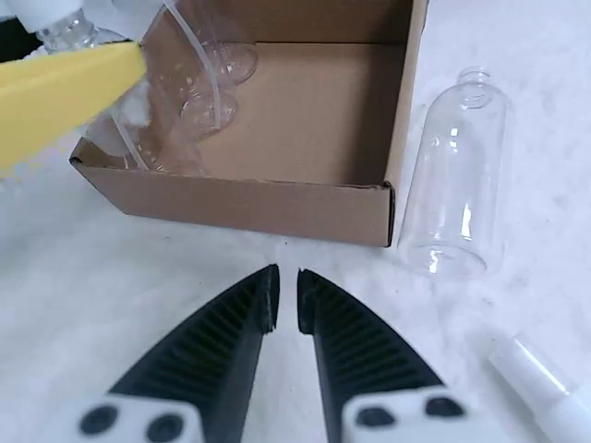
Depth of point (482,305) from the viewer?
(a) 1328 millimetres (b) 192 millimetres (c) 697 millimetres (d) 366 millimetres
b
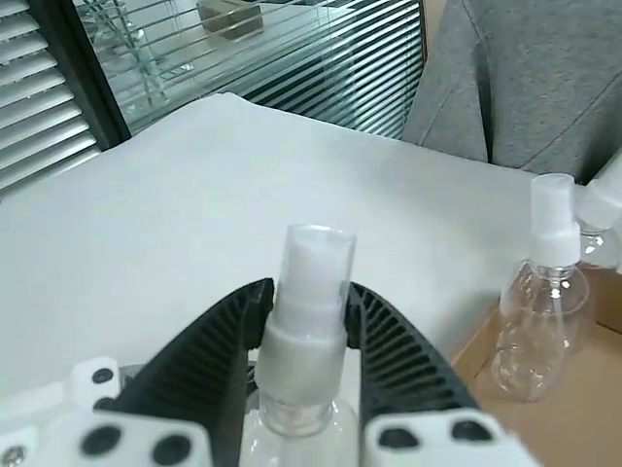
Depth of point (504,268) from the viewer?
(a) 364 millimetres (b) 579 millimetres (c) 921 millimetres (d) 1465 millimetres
a
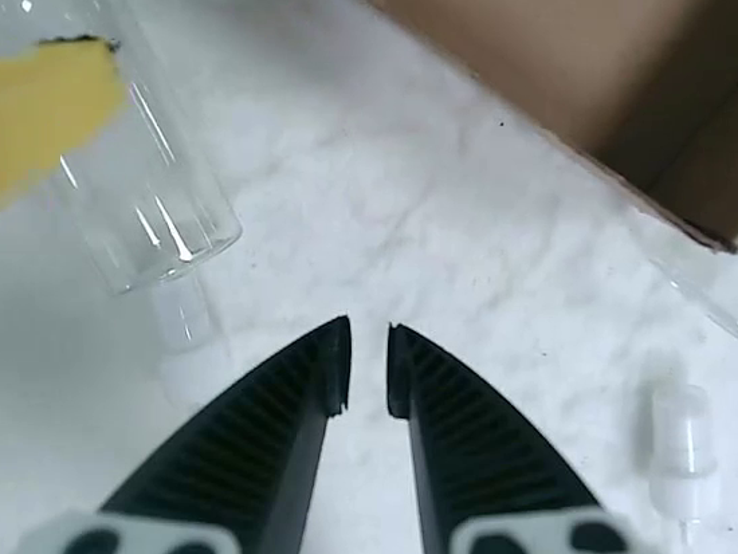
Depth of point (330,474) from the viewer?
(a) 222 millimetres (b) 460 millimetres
a
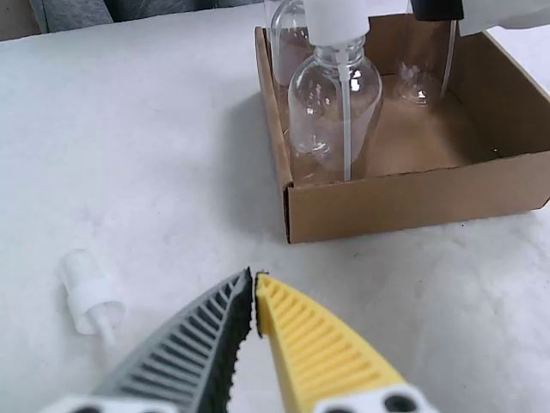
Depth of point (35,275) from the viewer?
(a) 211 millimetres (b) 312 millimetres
a
